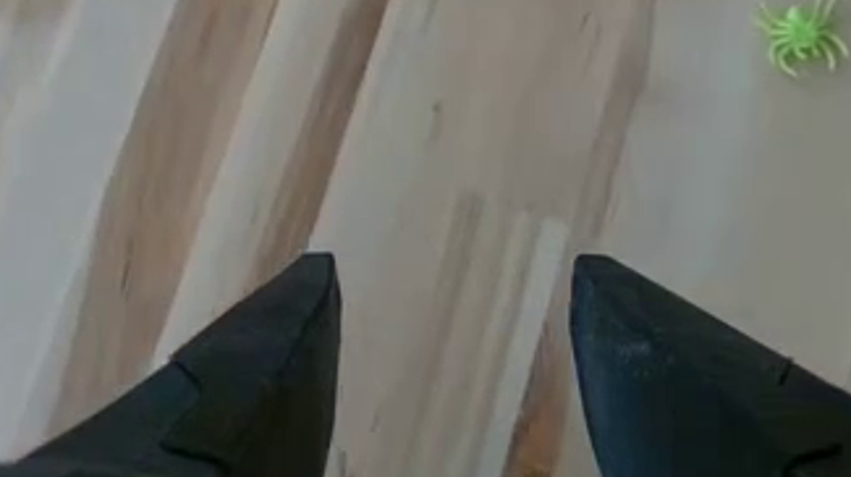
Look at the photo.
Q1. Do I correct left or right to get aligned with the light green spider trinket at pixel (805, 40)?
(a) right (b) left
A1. a

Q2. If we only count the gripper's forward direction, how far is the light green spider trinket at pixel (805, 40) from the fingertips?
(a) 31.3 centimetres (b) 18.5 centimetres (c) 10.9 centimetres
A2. b

